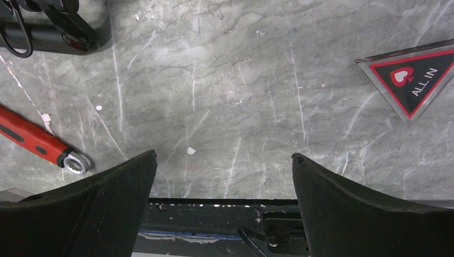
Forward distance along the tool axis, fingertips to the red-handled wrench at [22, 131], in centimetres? 8.4 cm.
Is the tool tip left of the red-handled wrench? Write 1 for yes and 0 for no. 0
